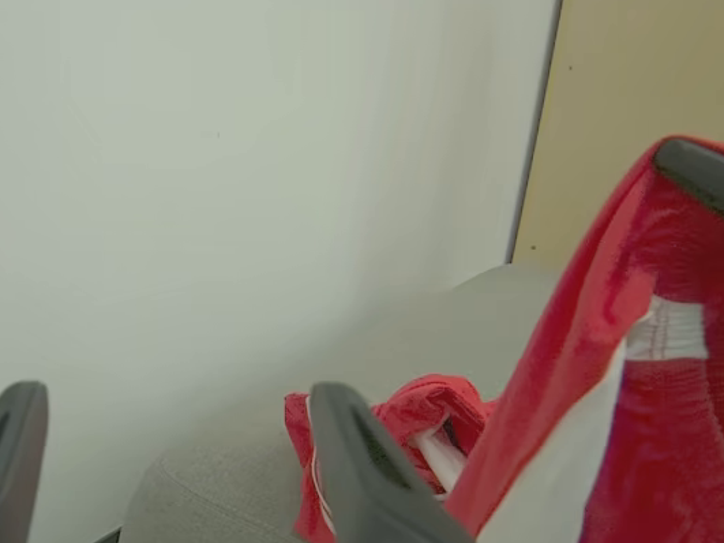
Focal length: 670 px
Query: Tell me how far into the scene pixel column 64, row 59 sits, measured from the camera. I need it in cm. Roughly is fine. Just the number.
Result: 74
Query: Let me know the depth of pixel column 300, row 126. I need it in cm. Roughly is fine. Just the number.
Result: 120
Query: depth check: pixel column 191, row 201 vs pixel column 21, row 229, which is farther
Result: pixel column 191, row 201
Query: Which is farther out, pixel column 622, row 287 or pixel column 332, row 128?
Result: pixel column 332, row 128
Query: Depth reading at pixel column 676, row 94? I need it in cm. Roughly is fine. Just the number.
Result: 206
